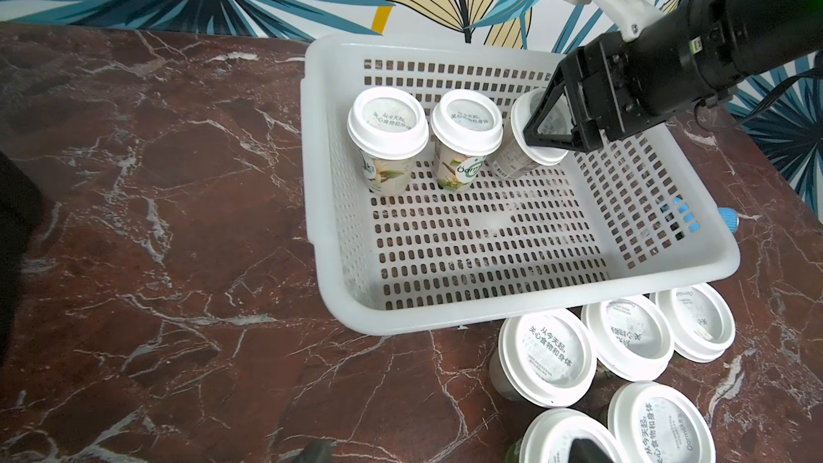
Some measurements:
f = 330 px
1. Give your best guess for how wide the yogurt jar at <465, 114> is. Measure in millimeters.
65 millimeters
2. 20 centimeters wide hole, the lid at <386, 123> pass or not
yes
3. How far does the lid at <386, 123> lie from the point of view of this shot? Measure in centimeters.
31 centimeters
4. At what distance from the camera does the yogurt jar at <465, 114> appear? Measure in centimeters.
33 centimeters
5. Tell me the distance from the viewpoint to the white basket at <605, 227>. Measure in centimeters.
39 centimeters
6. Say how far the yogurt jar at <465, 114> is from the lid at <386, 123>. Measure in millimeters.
79 millimeters
